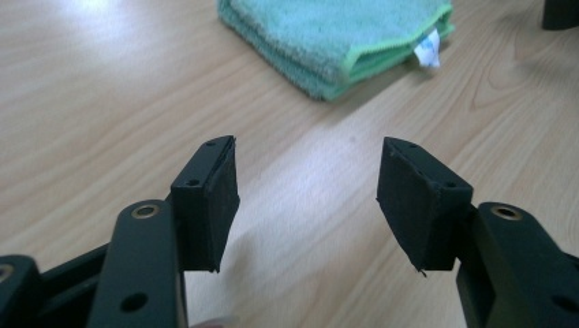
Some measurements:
Operator: Estimate depth: the spot at pixel (332, 123). (in centimeters) Just the number.
Robot: 16.9
Operator: Estimate depth: the spot at pixel (182, 52). (in centimeters) Just the number.
Robot: 19.5
Operator: Estimate depth: the spot at pixel (369, 44). (in centimeters) Just the number.
Robot: 16.8
Operator: Estimate depth: the spot at pixel (563, 186). (in centimeters) Just the number.
Robot: 15.5
Operator: Estimate depth: the spot at pixel (145, 213). (in centimeters) Just the number.
Robot: 6.5
Operator: Estimate depth: the spot at pixel (251, 126). (in centimeters) Just the number.
Robot: 16.5
Operator: Say how far the spot at pixel (332, 123) is from the spot at pixel (145, 213). (in centimeters) Just the number.
Robot: 12.3
Operator: In this image, is the spot at pixel (99, 78) over 9.5 cm away from the camera?
Robot: yes
